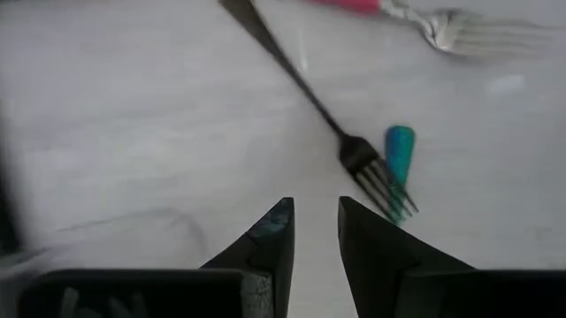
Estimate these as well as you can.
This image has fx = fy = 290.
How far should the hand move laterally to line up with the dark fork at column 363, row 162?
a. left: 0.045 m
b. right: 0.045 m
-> b. right: 0.045 m
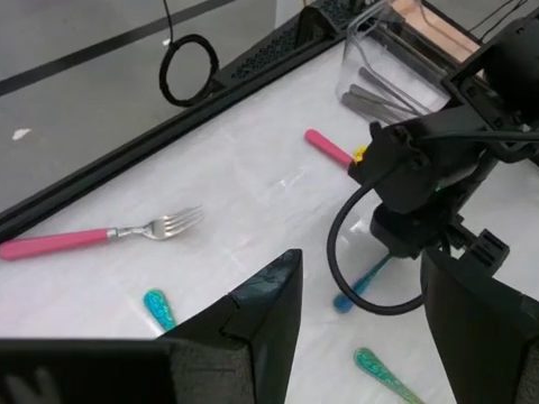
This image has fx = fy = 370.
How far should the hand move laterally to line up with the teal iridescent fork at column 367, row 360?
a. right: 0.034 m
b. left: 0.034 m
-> a. right: 0.034 m
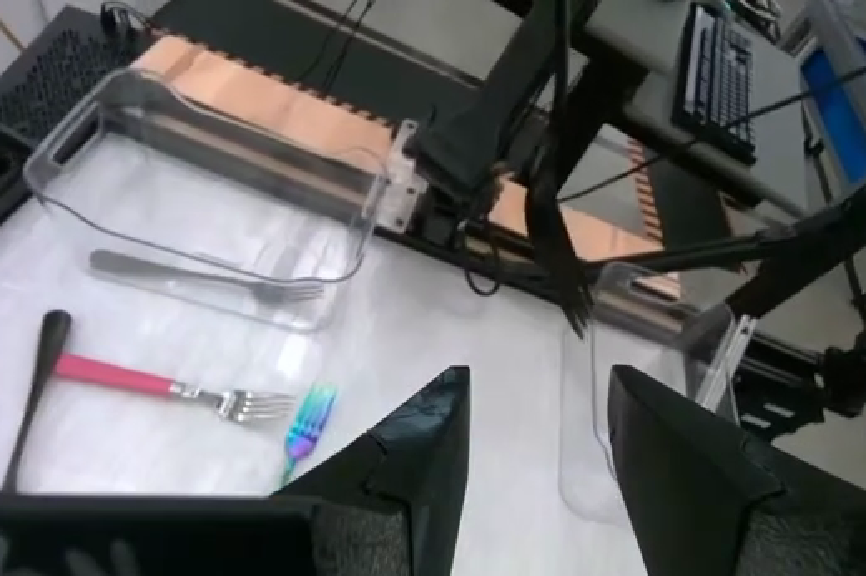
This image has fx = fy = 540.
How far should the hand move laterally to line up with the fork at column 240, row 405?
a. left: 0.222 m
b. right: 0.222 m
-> a. left: 0.222 m
